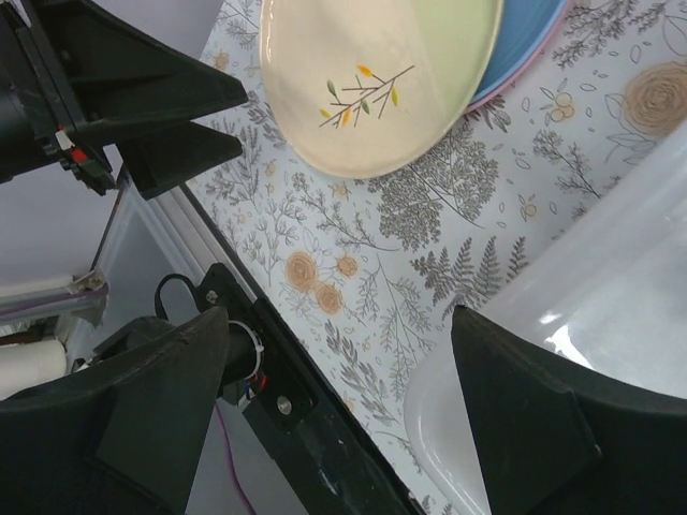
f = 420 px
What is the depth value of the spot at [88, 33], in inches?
Depth: 7.7 in.
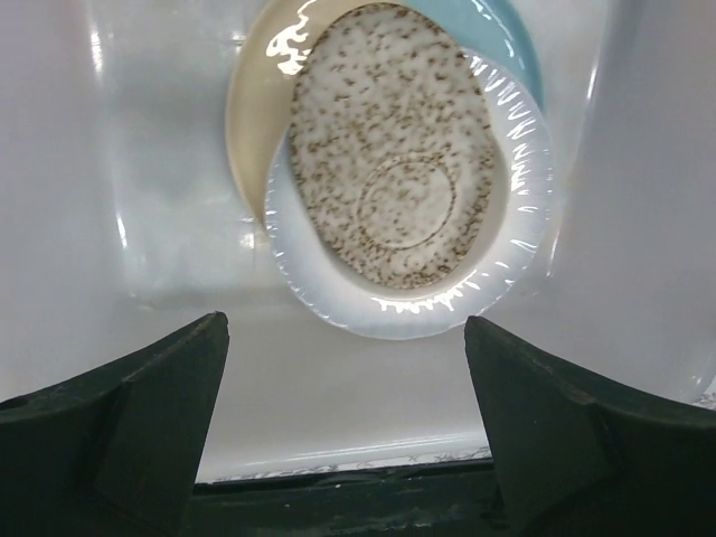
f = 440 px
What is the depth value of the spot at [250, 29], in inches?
Depth: 10.0 in.
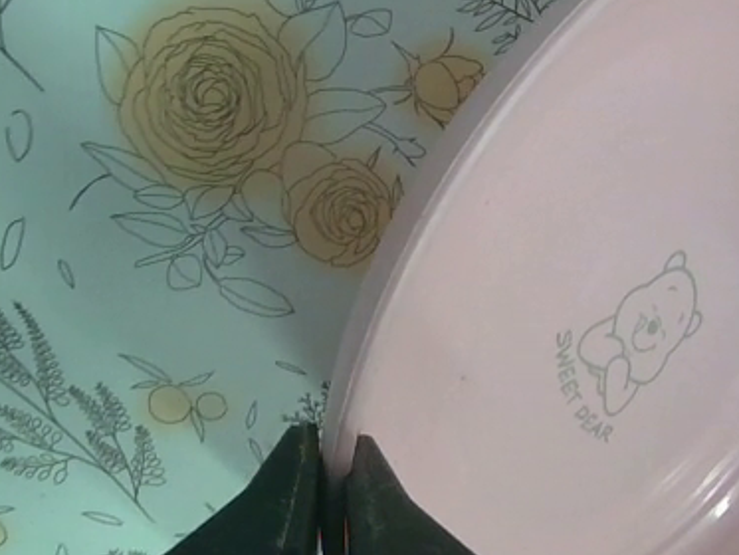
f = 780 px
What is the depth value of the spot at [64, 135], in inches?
Depth: 6.8 in.
